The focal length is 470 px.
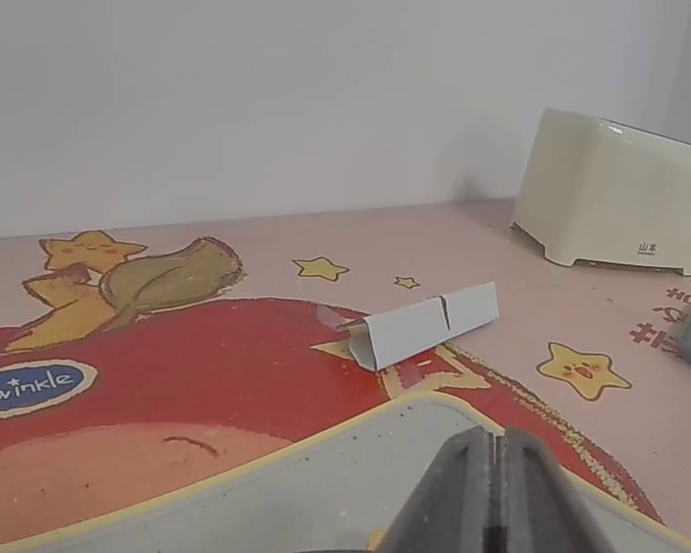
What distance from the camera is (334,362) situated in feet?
0.85

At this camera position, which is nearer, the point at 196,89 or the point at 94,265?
the point at 94,265

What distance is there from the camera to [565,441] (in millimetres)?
211

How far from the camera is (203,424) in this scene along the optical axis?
20.4 cm

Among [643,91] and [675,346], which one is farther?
[643,91]

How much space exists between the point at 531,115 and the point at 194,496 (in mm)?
701

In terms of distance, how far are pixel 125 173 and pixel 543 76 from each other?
61.4 cm

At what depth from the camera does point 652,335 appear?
12.74 inches

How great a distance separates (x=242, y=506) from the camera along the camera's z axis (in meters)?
0.17

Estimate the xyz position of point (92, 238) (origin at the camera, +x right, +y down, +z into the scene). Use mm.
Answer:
(-187, -22, 340)

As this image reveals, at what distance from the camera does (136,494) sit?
16.4cm

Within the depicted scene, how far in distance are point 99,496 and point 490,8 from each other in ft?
2.00

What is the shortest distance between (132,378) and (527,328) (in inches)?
9.72

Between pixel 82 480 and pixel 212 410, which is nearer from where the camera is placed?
pixel 82 480

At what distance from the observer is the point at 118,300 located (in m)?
0.28

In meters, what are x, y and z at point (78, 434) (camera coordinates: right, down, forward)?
(-0.109, 0.064, 0.183)

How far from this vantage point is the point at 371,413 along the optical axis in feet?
0.72
